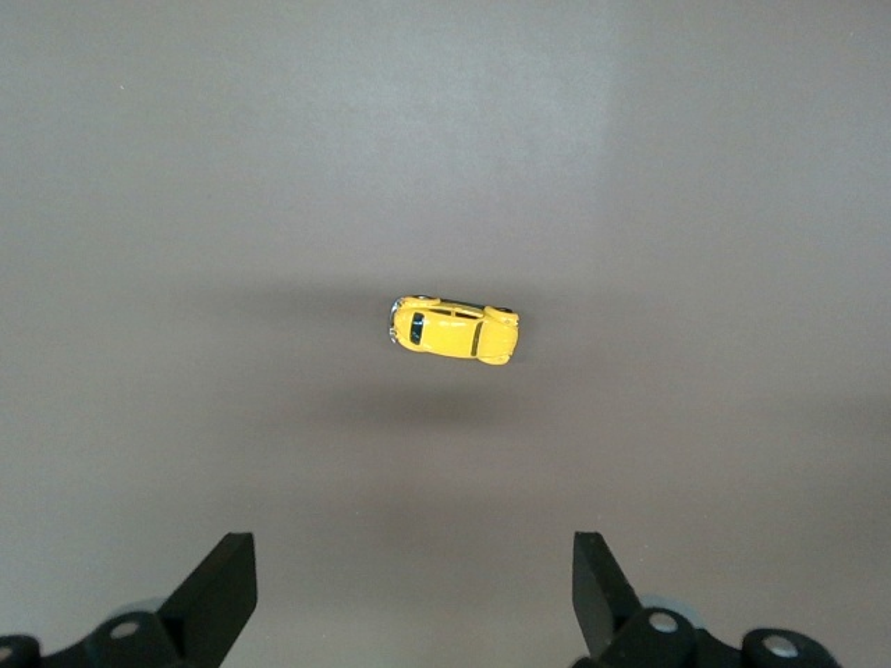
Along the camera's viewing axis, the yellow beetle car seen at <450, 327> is 43.9 cm out.
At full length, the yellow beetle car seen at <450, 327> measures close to 10.7 cm.
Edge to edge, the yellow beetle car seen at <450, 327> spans 4.6 cm.
